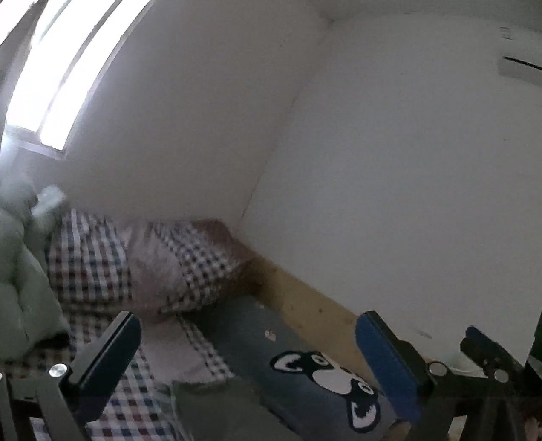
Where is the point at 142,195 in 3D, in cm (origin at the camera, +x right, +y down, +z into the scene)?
(-67.4, -14.0, 126.0)

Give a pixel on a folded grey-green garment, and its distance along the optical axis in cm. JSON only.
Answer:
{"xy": [243, 425], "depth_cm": 49.5}

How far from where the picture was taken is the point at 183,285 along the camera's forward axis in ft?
3.284

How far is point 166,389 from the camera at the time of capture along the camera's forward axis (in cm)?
52.1

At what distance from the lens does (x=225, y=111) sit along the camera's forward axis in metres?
1.441

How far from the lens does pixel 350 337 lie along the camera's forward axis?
0.969 metres

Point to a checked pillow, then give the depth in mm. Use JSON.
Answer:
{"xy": [149, 267], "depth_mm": 929}

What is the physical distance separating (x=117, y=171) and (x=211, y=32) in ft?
3.168

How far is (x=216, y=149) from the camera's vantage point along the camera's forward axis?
58.13 inches

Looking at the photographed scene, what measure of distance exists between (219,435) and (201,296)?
67.7cm

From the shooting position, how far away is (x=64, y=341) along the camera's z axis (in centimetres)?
51.0

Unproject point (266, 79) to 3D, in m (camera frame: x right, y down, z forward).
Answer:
(-0.010, -0.927, 1.550)

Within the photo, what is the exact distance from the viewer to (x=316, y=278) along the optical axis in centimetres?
123.2

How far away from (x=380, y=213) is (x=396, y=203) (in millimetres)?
87

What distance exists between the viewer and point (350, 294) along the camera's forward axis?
109.2 cm

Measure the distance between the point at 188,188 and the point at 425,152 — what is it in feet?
4.111

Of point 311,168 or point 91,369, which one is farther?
point 311,168

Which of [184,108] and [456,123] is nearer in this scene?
[456,123]

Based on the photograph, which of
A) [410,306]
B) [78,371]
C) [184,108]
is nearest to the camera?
[78,371]
